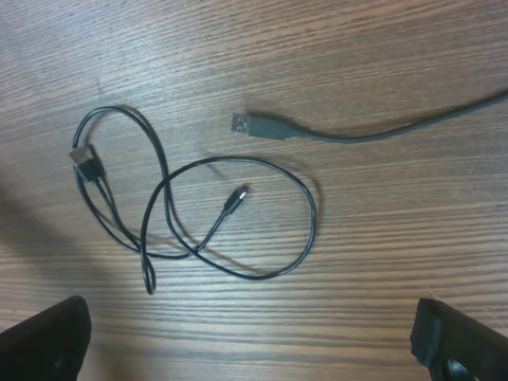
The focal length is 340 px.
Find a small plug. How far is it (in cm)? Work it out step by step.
Pixel: (87, 168)
Edges: (74, 149), (95, 179)
Apparent size = √((95 − 74)² + (179 − 149)²) = 37 px
True size ≈ 2.9 cm
Distance = focal length × true size ÷ apparent size = 340 × 2.9 ÷ 37 = 26.6 cm
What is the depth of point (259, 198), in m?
0.259
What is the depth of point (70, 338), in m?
0.084
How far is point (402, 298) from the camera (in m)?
0.261
